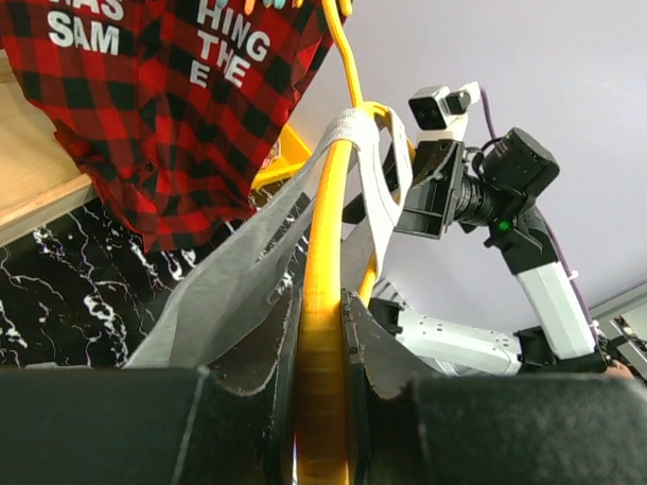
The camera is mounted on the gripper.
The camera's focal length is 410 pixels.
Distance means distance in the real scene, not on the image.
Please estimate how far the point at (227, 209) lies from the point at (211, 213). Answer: 36 millimetres
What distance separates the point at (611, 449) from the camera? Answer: 30 millimetres
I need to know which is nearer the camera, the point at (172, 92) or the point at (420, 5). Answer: the point at (172, 92)
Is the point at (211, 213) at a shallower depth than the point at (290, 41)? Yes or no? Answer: no
